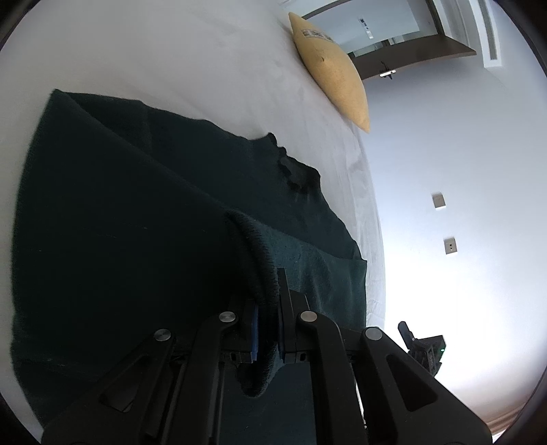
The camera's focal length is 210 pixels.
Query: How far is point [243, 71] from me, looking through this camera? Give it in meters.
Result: 0.2 m.
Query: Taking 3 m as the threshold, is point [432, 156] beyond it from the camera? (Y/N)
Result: N.
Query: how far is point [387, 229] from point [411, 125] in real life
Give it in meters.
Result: 1.1 m.
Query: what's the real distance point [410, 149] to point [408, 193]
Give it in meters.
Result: 0.4 m.
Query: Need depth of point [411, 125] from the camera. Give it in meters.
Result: 1.5 m.
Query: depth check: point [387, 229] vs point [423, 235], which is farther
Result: Point [387, 229].
